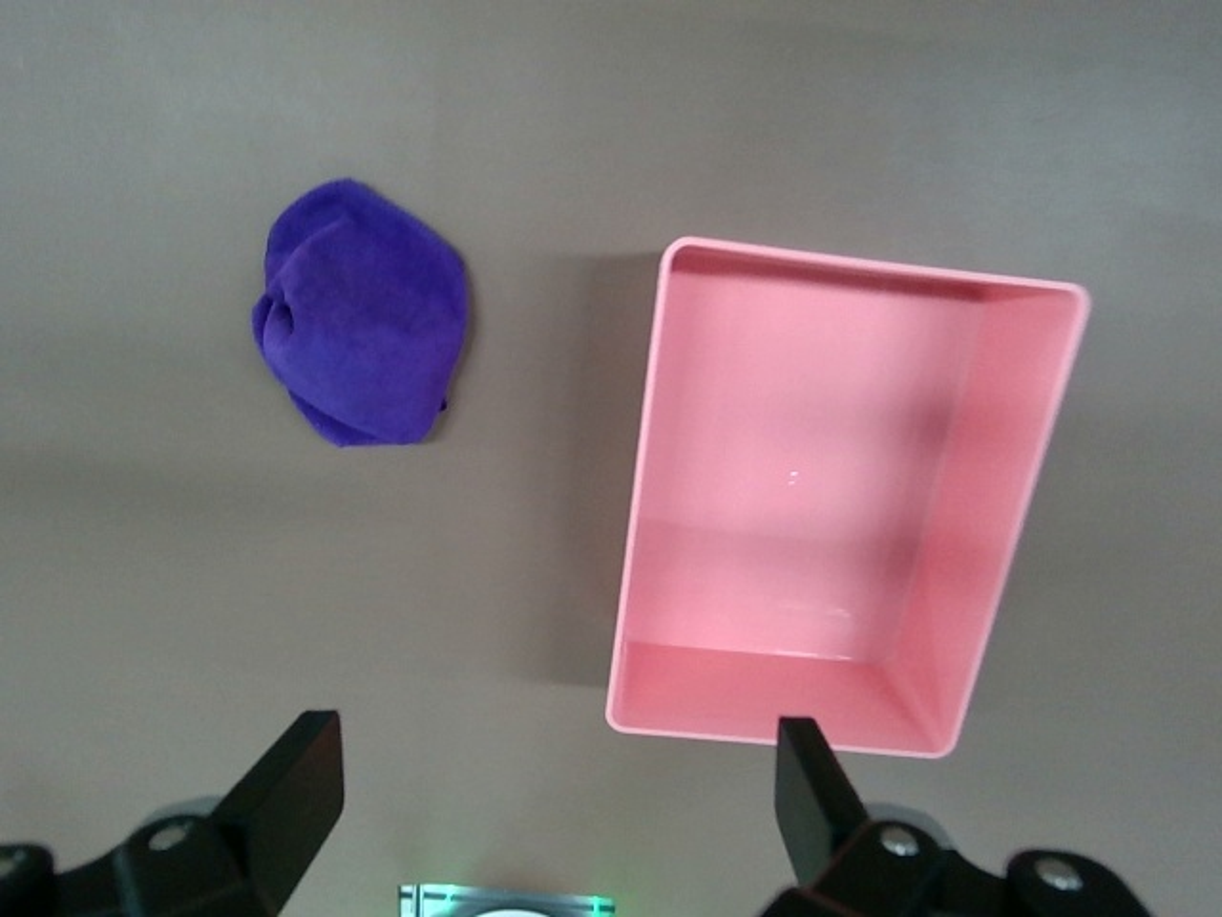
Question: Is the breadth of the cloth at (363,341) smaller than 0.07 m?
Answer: no

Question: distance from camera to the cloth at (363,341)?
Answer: around 18.2 in

